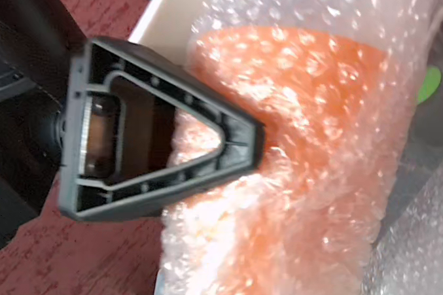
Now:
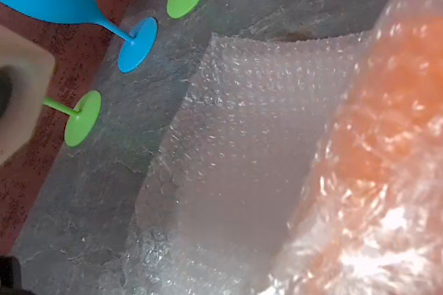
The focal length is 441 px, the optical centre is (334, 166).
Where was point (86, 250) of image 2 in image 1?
hidden
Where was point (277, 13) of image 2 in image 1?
out of view
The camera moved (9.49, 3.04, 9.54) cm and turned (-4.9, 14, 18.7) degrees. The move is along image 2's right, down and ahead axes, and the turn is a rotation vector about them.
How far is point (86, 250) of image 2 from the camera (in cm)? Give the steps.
Same point in image 1: hidden, so can't triangulate
Depth by eye ≈ 46.1 cm
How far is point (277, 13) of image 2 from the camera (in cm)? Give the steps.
Same point in image 1: out of view, so can't triangulate
Depth by eye ≈ 42.4 cm
